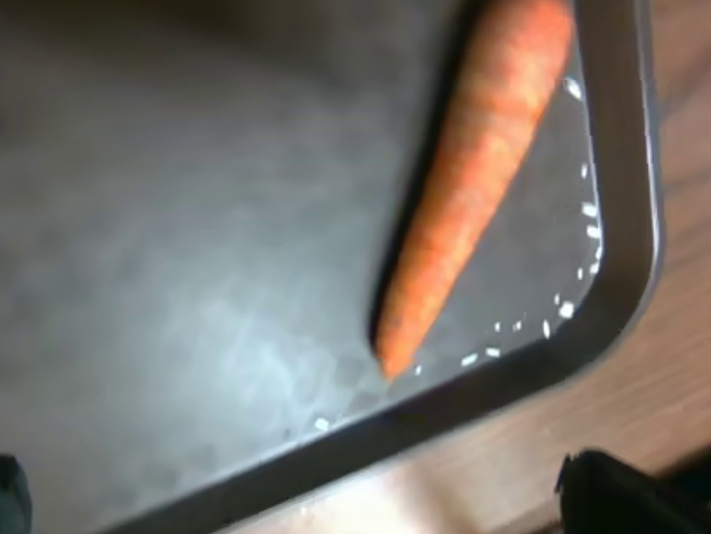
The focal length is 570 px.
What's the distance to the carrot at (x=470, y=160) from the camera position in millimetres?
=> 171 mm.
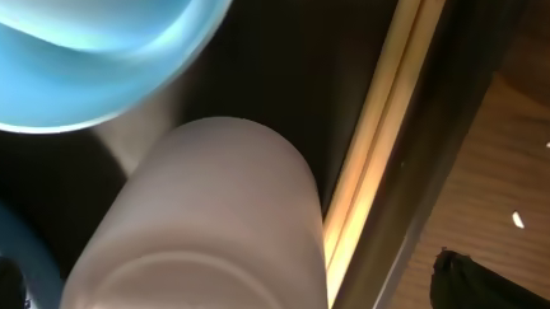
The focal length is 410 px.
What's the distance to the spot at pixel (x=175, y=191) from the camera position in millimetres?
=> 94 mm.
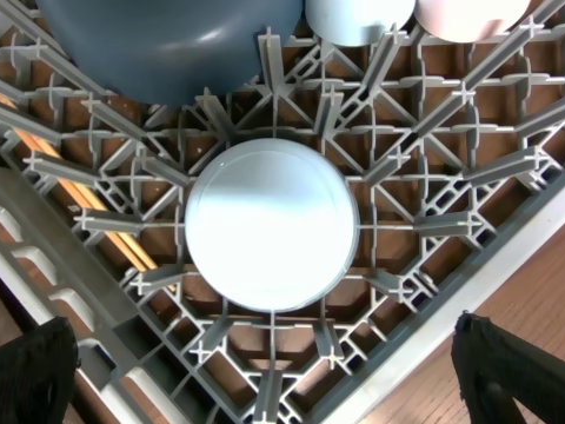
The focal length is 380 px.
What's the distance to the upturned light blue bowl at (x=272, y=224) from the camera position in millimetres?
=> 219 mm.
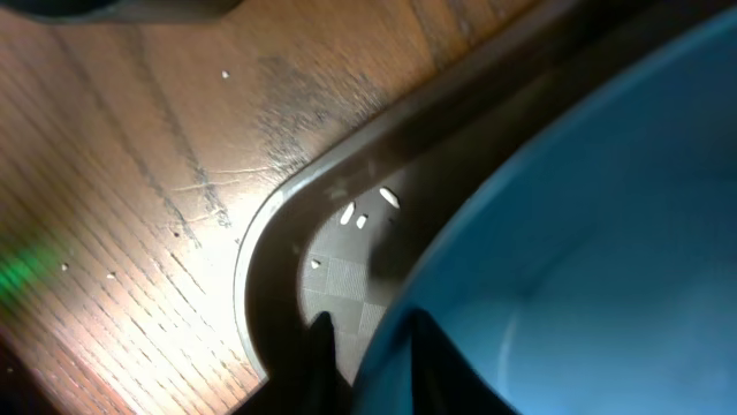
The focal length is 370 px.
What's the distance to the plate at (x=576, y=232) from the camera position in millimetres?
=> 103 mm.
